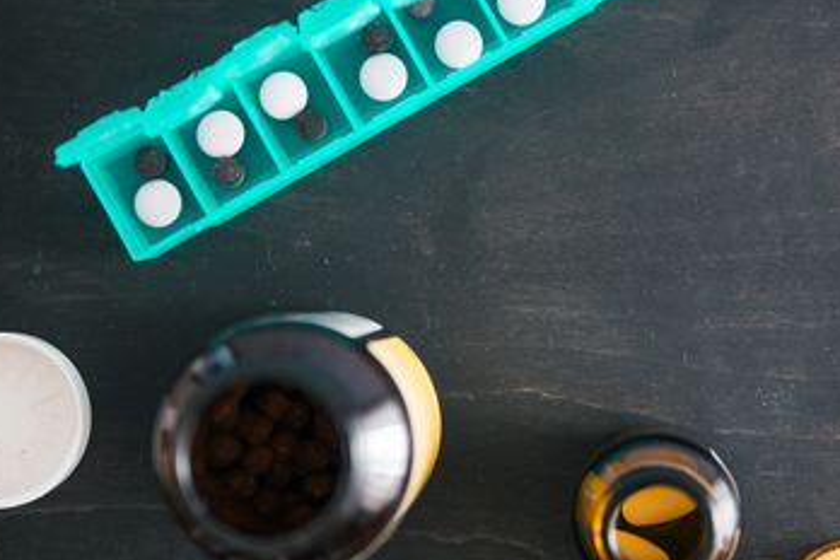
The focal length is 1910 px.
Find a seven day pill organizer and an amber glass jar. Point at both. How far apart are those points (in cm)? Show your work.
Seven day pill organizer: pixel (365, 59), depth: about 45.8 cm
Amber glass jar: pixel (298, 442), depth: about 42.8 cm
Gap across the image: about 8.9 cm
Depth gap = 45.8 - 42.8 = 3.0 cm
Distance = sqrt(gap across the image^2 + depth gap^2) = sqrt(8.9^2 + 3.0^2) = 9.4 cm
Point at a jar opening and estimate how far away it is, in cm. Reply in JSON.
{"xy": [266, 457], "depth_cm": 42.6}
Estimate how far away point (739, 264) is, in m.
0.472
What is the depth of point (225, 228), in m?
0.469
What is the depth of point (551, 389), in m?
0.472
